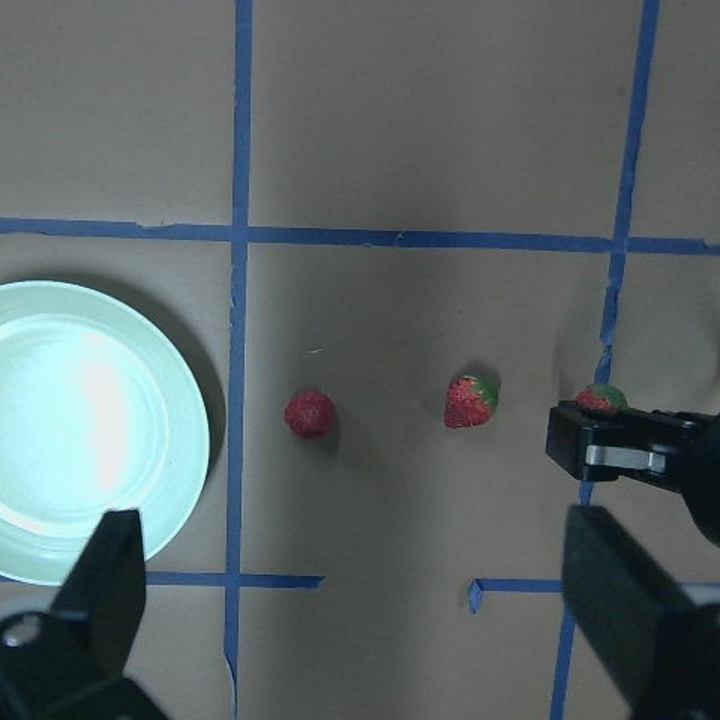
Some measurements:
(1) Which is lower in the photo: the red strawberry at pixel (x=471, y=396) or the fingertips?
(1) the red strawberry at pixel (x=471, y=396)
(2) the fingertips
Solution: (2) the fingertips
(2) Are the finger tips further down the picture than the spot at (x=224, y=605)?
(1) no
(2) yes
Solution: (1) no
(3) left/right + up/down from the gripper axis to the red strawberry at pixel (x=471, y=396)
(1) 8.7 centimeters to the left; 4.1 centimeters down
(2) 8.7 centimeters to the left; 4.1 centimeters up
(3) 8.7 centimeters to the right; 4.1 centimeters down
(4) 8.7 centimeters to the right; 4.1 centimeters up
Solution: (3) 8.7 centimeters to the right; 4.1 centimeters down
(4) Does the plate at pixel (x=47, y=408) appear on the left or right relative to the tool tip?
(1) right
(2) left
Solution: (2) left
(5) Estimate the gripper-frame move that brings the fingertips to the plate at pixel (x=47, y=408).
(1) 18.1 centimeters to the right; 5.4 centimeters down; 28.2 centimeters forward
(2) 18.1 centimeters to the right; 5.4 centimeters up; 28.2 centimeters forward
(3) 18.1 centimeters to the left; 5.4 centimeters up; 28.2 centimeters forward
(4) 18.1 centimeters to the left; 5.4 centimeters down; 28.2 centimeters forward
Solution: (4) 18.1 centimeters to the left; 5.4 centimeters down; 28.2 centimeters forward
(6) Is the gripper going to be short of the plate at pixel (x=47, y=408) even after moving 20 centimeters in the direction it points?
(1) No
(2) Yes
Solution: (2) Yes
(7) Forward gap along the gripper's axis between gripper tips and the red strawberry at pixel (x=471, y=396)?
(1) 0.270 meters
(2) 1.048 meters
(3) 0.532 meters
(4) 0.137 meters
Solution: (1) 0.270 meters
